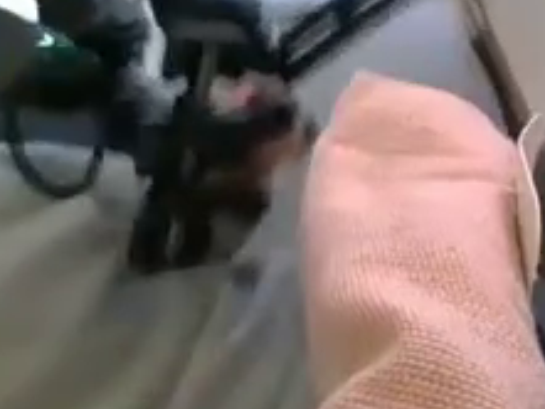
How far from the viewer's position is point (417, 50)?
0.803 metres

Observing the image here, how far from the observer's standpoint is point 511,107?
27.06 inches

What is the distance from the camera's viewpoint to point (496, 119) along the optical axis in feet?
2.267

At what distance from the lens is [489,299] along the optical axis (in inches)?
3.37

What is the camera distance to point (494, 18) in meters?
0.741
